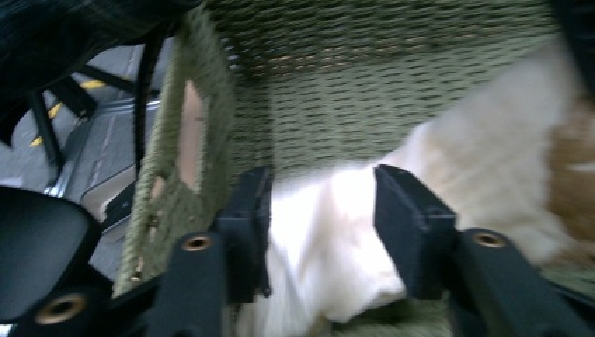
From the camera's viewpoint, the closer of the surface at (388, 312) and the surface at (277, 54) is the surface at (388, 312).
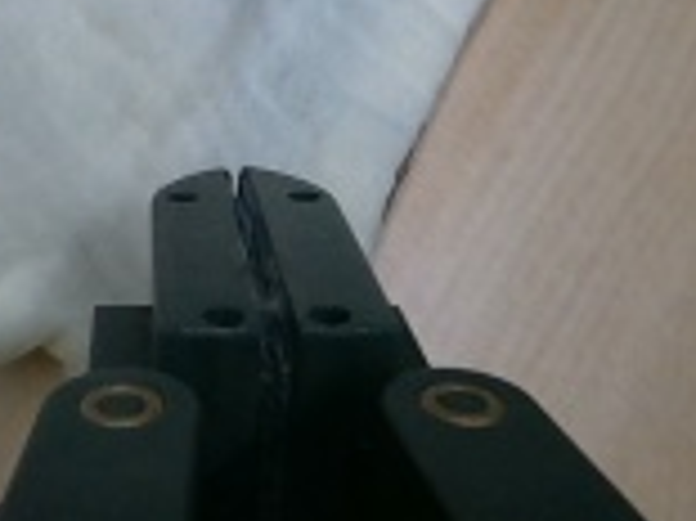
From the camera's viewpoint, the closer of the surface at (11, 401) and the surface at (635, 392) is the surface at (11, 401).
